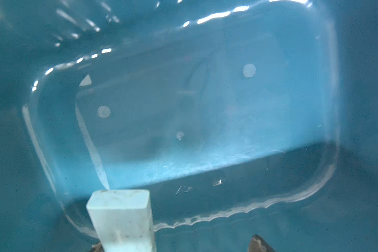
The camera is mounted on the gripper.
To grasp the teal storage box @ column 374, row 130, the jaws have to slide right.
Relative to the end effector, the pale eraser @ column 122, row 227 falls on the left.
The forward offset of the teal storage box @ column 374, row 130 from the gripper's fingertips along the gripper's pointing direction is 33 mm.
